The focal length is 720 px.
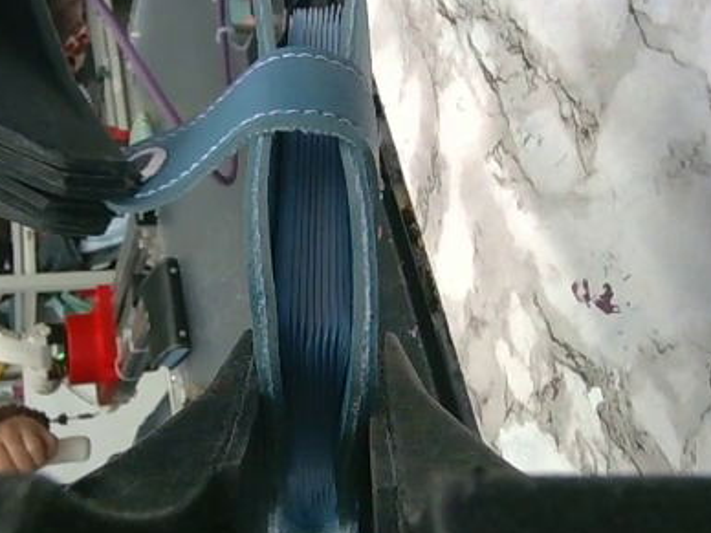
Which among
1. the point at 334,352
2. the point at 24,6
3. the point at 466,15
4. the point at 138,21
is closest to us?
the point at 334,352

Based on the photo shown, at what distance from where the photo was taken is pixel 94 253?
206.4 centimetres

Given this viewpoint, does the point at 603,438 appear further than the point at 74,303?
No

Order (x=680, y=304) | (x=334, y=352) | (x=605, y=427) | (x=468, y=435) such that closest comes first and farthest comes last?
1. (x=468, y=435)
2. (x=334, y=352)
3. (x=680, y=304)
4. (x=605, y=427)

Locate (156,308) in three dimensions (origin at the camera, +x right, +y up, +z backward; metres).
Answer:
(-0.218, -0.046, -0.789)

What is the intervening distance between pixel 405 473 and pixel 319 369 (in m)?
0.038

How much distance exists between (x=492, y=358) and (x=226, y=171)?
37.8cm

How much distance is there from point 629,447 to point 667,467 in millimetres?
15

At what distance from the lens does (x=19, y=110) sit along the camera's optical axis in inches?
4.84

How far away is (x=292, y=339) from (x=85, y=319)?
3.425 feet

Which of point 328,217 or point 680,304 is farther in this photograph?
point 680,304

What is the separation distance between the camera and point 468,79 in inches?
11.75

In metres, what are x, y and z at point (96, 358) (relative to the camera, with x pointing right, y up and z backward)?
(-0.385, -0.136, -1.067)

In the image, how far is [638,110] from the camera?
22.0 cm

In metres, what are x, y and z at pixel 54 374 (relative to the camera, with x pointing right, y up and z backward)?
(-0.473, -0.170, -1.128)

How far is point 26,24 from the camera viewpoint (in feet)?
0.480

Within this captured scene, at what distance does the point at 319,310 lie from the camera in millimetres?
115

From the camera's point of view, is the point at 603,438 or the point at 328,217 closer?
the point at 328,217

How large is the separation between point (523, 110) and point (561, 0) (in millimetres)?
41

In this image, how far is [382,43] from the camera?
0.363 meters

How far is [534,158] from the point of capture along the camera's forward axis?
0.867 ft

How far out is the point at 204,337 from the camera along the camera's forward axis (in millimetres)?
712
